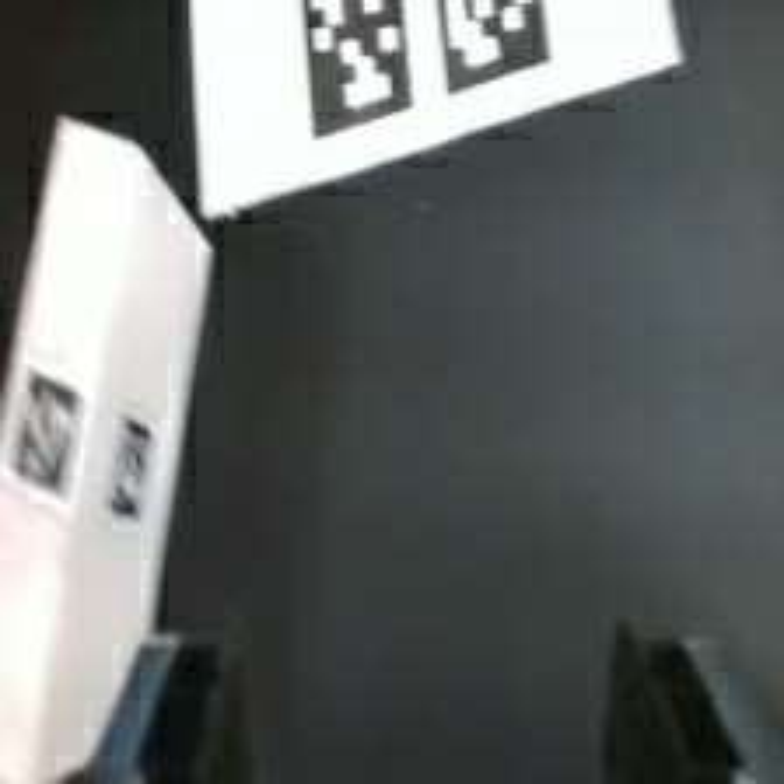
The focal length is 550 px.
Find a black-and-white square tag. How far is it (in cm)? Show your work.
Position in the image: (50, 428)
Opposite edges: (17, 432), (80, 439)
Apparent size = √((80 - 17)² + (439 - 432)²) = 63 px
Real size ≈ 2.1 cm
Depth = focal length · real size / apparent size = 550 · 2.1 / 63 = 18.3 cm
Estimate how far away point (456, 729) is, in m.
0.21
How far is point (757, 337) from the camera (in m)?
0.22
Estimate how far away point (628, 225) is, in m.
0.23
